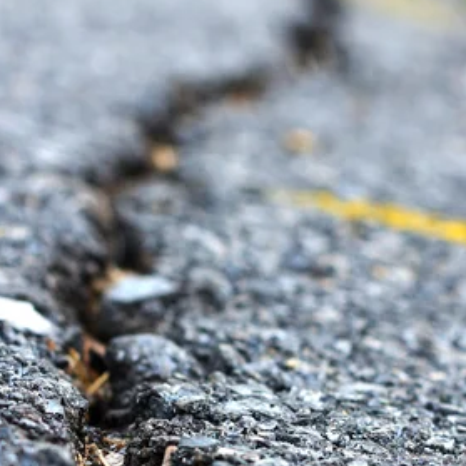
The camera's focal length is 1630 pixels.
- Please compute the straight-line distance between the white stone fragment seen at x=0, y=311 and the loose stone in crack seen at x=134, y=304. Measure in centimeters. No need to be exact. Format: JSON
- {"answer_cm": 4}
- Width of the loose stone in crack seen at x=134, y=304 greater than 3 centimetres? Format: JSON
- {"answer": false}
- Distance of the loose stone in crack seen at x=134, y=304 from the lens (centimeters)? No need to be exact. Format: JSON
- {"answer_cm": 36}
